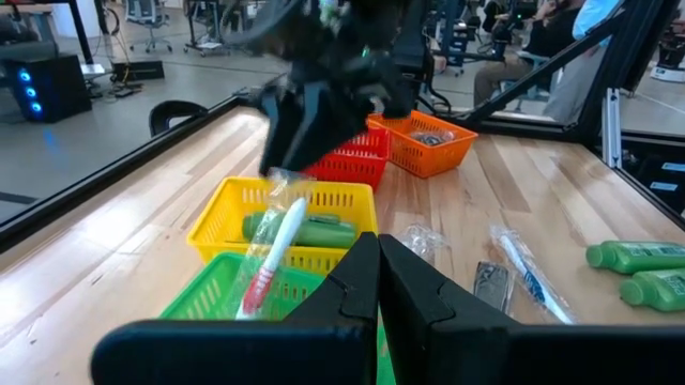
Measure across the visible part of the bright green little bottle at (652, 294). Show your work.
Physical size ≈ 3.1 cm
Edge pixels: (652, 272), (652, 306)
Size in the image = 306 - 272 = 34 px
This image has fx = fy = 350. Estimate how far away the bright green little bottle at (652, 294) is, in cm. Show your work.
Depth = focal length × physical size / size in the image = 350 × 3.1 / 34 = 31.9 cm
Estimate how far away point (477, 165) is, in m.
0.571
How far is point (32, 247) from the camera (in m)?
0.336
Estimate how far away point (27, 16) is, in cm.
295.7
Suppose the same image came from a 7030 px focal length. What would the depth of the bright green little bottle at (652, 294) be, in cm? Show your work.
Depth = focal length × physical size / size in the image = 7030 × 3.1 / 34 = 641.0 cm
